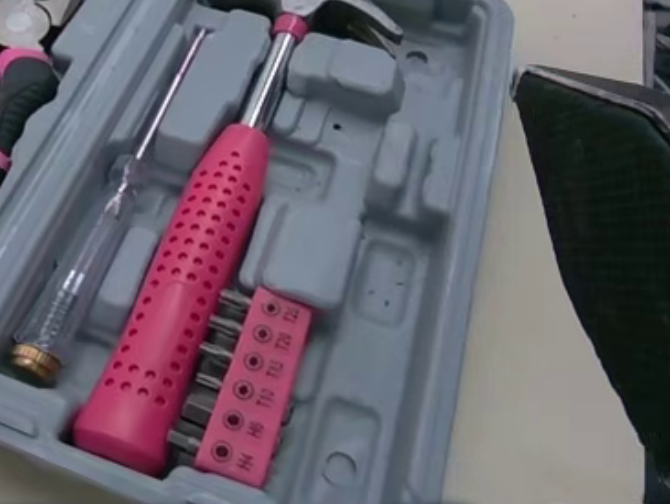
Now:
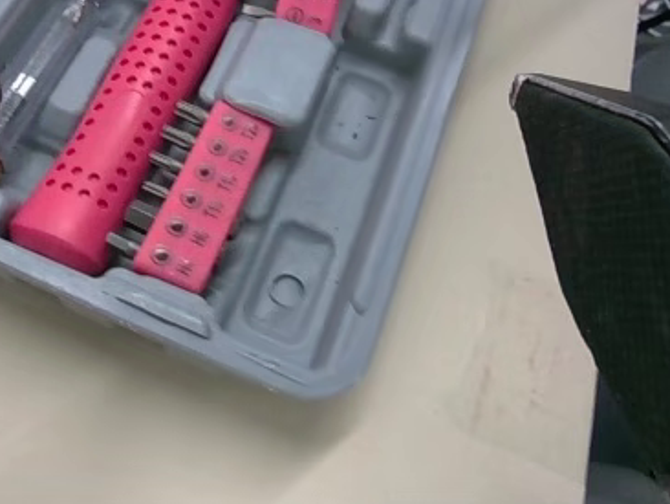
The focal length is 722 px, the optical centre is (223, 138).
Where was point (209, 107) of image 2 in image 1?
[250, 293]
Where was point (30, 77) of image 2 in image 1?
[80, 274]
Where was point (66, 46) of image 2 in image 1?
[110, 239]
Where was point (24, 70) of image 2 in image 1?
[74, 267]
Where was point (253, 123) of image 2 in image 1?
[293, 307]
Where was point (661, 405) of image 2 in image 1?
on the gripper
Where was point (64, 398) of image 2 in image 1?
out of view
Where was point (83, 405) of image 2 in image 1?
out of view
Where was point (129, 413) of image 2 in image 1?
out of view
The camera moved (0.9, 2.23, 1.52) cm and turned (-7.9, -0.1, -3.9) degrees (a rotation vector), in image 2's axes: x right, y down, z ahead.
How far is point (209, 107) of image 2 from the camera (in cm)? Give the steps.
Match in image 1: (250, 293)
Lens distortion: small
Corrected for the turn = (250, 293) rotated by (7.9, 0.1, 3.9) degrees = (244, 193)
Shift in y = 193 − 107 = 86 px
Pixels from centre = 193 − 138 = 55 px
Depth = (focal length × move down − pixels from centre × move ahead) ÷ shift = (722 × 2.23 − 55 × 1.52) ÷ 86 = (1610.06 − 83.6) ÷ 86 = 1526.46 ÷ 86 = 17.7 cm
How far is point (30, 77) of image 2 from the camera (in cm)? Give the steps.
Match in image 1: (80, 274)
Lens distortion: small
Corrected for the turn = (80, 274) rotated by (7.9, 0.1, 3.9) degrees = (78, 163)
Shift in y = 163 − 77 = 86 px
Pixels from centre = 163 − 138 = 25 px
Depth = (focal length × move down − pixels from centre × move ahead) ÷ shift = (722 × 2.23 − 25 × 1.52) ÷ 86 = (1610.06 − 38) ÷ 86 = 1572.06 ÷ 86 = 18.3 cm
